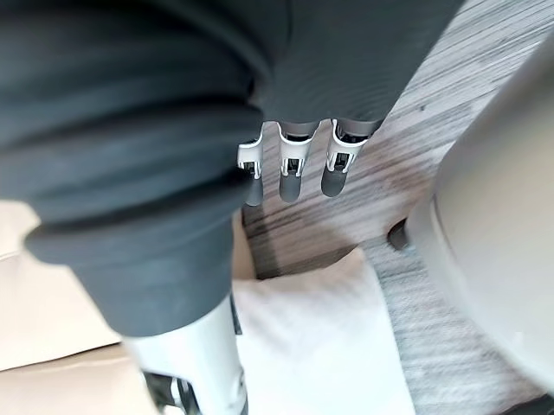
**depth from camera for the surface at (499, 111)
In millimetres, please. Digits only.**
129

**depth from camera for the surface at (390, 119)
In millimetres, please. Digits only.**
563

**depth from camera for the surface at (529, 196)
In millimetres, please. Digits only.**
119

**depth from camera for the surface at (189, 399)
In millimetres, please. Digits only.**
72

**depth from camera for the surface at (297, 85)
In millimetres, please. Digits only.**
73

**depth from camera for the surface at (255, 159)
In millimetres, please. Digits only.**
146

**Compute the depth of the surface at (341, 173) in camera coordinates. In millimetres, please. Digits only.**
161

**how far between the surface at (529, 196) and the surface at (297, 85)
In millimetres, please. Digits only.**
124

